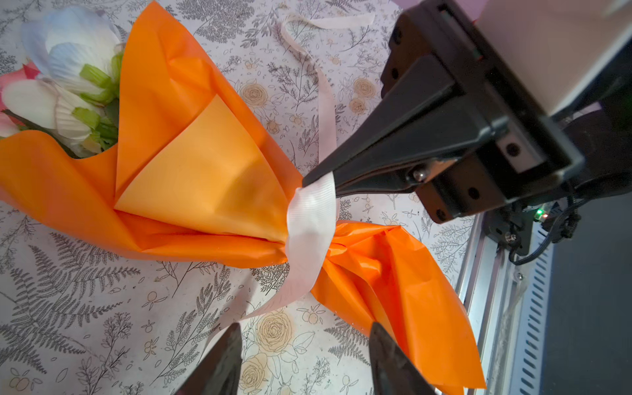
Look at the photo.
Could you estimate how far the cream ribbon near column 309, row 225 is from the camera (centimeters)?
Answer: 11.3 cm
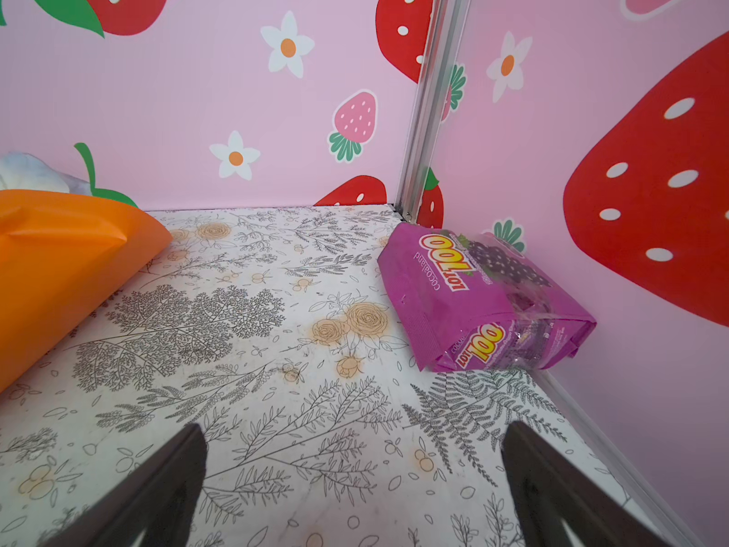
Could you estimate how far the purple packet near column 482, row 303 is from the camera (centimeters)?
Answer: 23.5 cm
